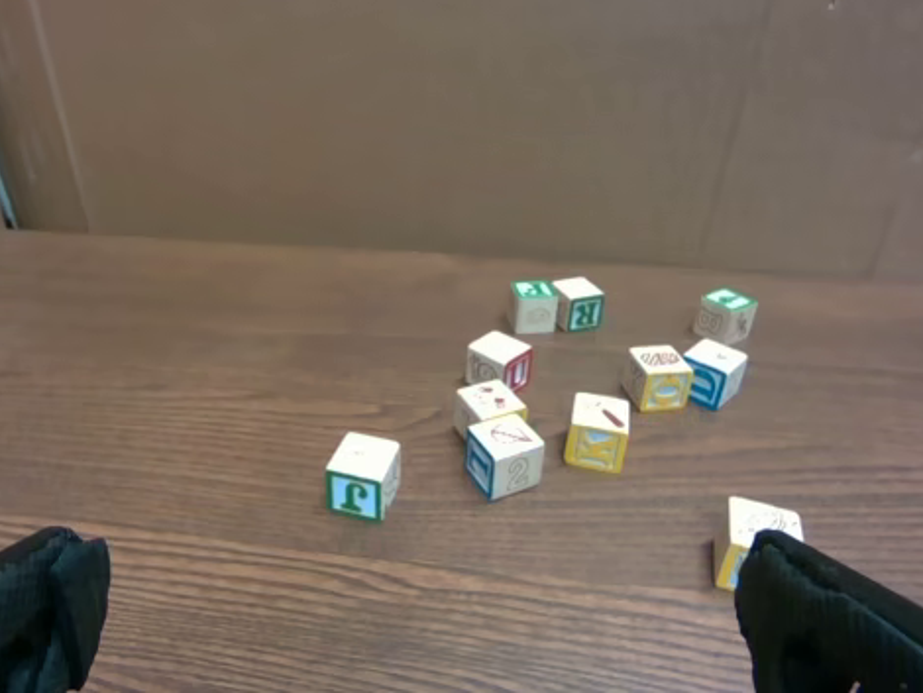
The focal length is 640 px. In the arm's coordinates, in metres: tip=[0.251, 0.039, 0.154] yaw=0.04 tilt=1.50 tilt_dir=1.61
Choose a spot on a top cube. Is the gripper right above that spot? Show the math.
Top cube: pixel (725, 313)
Going straight down, the gripper lands: below the picture
Gap right in the picture ≈ 0.237 m
Gap up in the picture ≈ 0.342 m
Picture right, in the arm's axes = (cos(yaw), sin(yaw)) = (cos(0.04), sin(0.04)) = (0.999, 0.040)
Picture up, in the arm's axes = (-sin(yaw), cos(yaw)) = (-0.040, 0.999)
Move = gap right · picture right + gap up · picture up = 0.237 · (0.999, 0.040) + 0.342 · (-0.040, 0.999) = (0.223, 0.351) m
Goal = tip + move = (0.251, 0.039) + (0.223, 0.351) = (0.474, 0.390) m
Length of the move = √(0.223² + 0.351²) = 0.416 m
Lined up (within 0.02 m)? 0.416 ≥ 0.02, so no
